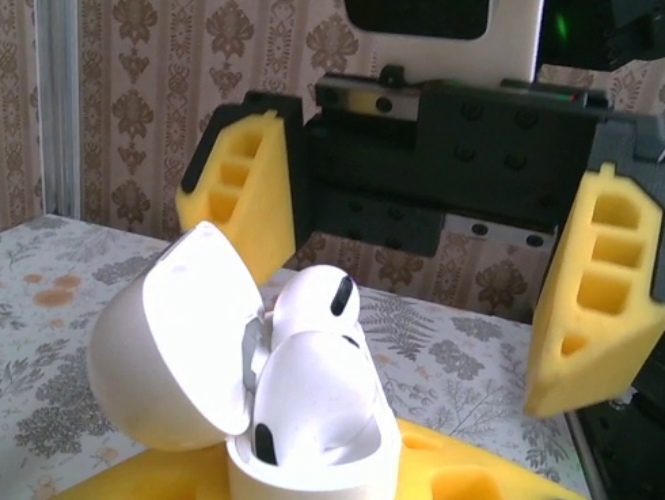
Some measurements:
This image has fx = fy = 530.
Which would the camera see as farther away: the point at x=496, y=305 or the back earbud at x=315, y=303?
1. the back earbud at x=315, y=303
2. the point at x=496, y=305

2

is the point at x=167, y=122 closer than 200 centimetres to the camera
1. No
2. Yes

2

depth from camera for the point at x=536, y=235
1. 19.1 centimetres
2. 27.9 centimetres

1

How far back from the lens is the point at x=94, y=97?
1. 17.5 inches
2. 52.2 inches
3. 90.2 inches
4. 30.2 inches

4

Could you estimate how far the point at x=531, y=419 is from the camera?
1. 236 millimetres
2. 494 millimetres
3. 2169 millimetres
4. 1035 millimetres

2

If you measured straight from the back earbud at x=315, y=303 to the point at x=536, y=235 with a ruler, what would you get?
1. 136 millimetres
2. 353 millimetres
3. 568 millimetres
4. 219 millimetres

1

